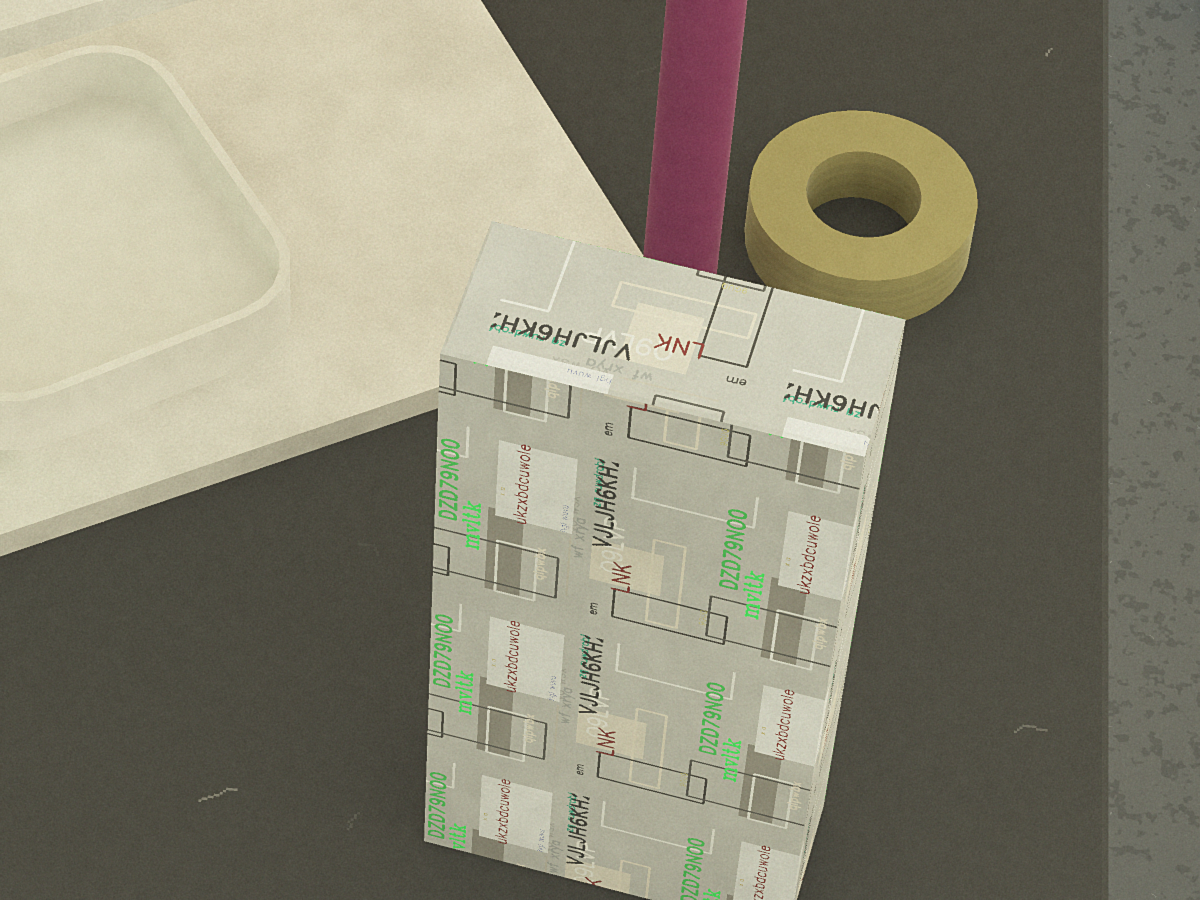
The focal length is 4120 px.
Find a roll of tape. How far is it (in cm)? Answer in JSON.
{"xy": [868, 171], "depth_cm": 115.3}
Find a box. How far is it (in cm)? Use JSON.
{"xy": [646, 566], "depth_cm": 91.0}
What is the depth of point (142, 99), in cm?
115.2
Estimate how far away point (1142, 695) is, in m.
2.157
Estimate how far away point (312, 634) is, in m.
1.058
